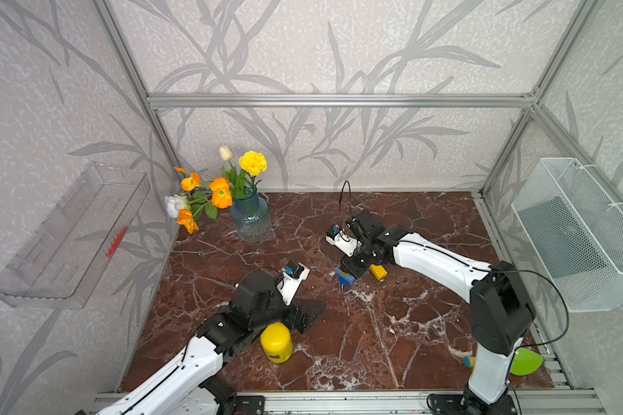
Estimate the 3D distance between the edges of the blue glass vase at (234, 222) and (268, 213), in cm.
11.1
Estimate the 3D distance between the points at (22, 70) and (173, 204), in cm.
37.5
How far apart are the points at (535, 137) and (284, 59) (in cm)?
82.3
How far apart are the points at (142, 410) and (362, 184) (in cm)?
100.7
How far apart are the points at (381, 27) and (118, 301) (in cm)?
103.5
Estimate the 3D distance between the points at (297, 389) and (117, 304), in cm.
54.4
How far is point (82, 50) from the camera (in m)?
0.738
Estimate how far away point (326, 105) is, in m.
1.005
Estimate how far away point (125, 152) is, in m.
0.903
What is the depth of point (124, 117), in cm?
89.2
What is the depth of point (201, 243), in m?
1.078
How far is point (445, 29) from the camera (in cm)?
83.6
